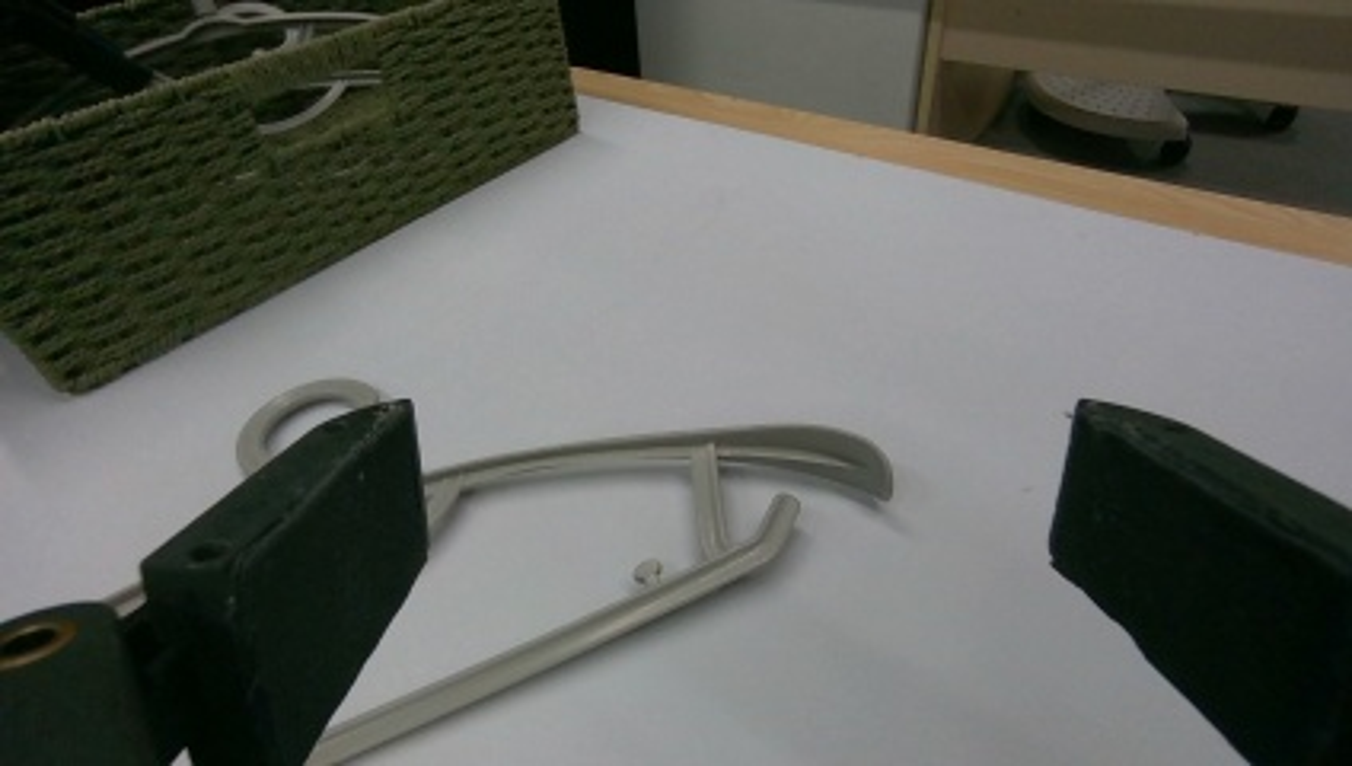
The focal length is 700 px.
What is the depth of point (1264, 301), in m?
0.324
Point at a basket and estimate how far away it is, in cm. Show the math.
Pixel: (240, 193)
Edges: (246, 61), (309, 272)
Size in the image = sqrt((309 - 246)^2 + (272 - 61)^2) = 220 px
Actual size: about 11.8 cm
Distance = focal length * actual size / size in the image = 700 * 11.8 / 220 = 37.5 cm
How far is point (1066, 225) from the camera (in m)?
0.389
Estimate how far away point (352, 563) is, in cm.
7.4
